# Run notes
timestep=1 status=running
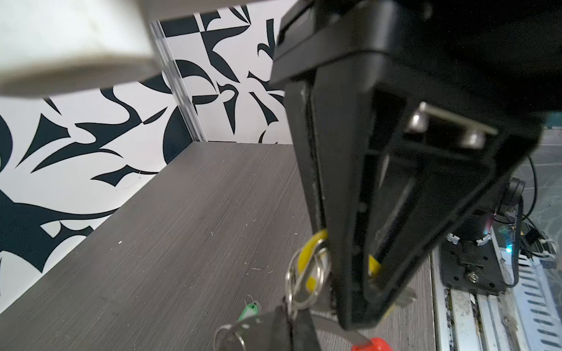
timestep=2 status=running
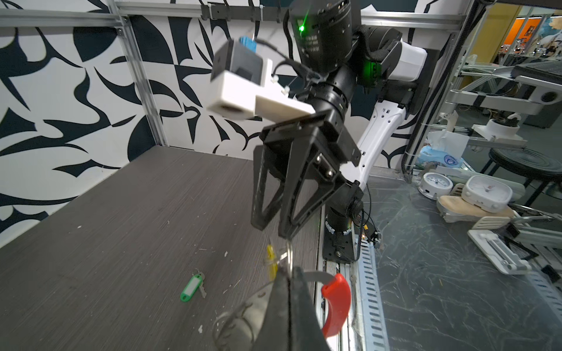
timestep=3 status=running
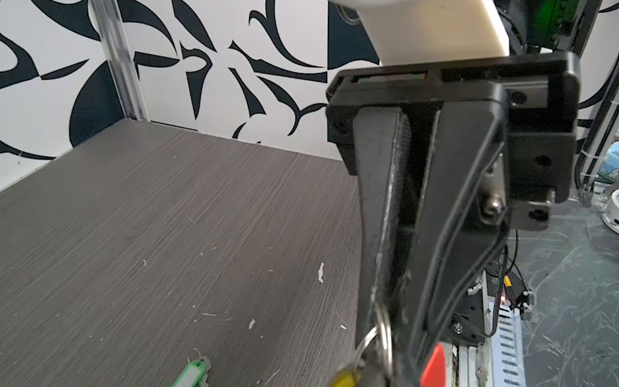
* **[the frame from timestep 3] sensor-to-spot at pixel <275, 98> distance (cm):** 81.7
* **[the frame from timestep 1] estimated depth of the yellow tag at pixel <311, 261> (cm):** 8.2
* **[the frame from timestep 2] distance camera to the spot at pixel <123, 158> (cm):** 73.1
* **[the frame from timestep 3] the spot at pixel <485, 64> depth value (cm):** 12.0
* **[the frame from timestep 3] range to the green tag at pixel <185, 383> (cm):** 43.6
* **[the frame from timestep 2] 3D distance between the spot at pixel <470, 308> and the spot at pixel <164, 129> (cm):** 109.7
